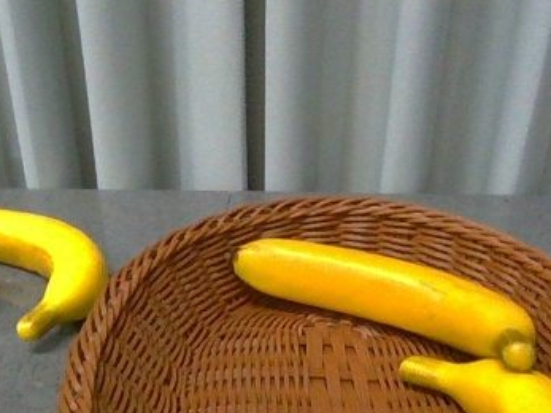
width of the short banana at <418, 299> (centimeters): 4.0
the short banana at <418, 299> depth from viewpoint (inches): 14.4
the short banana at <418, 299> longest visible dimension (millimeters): 180
